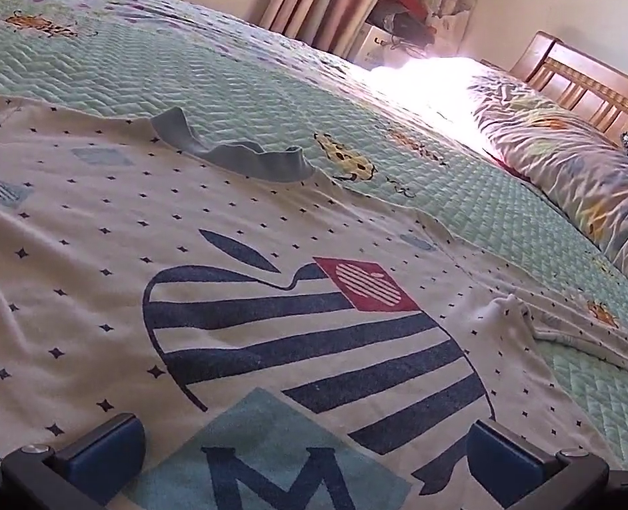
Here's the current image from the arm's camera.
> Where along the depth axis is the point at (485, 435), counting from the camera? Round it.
about 12 centimetres
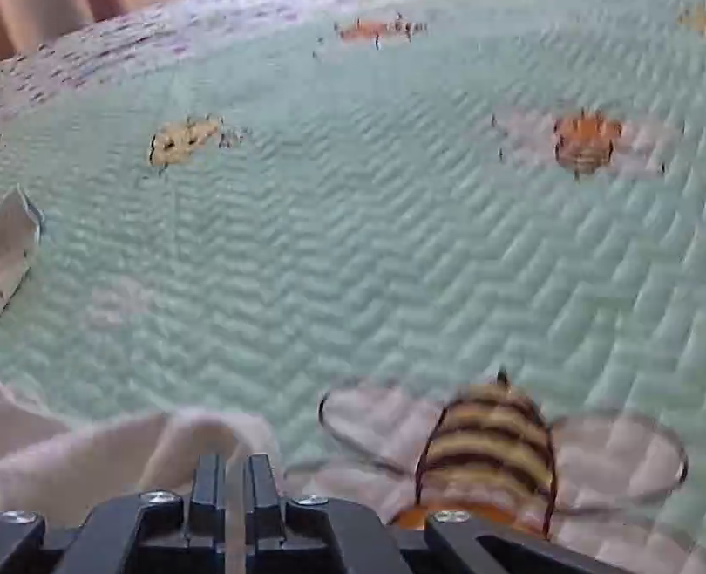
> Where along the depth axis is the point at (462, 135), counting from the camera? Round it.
about 47 centimetres
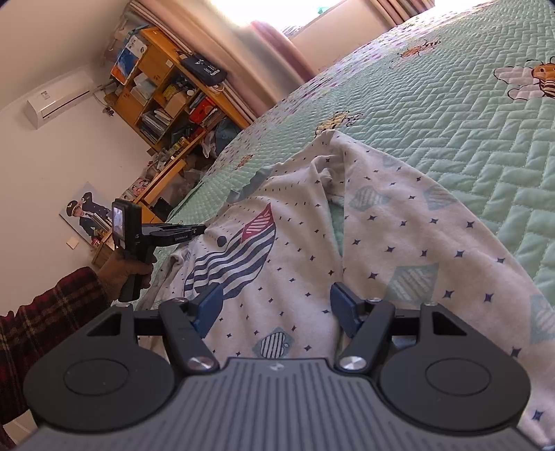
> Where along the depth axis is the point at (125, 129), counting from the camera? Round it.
about 231 centimetres
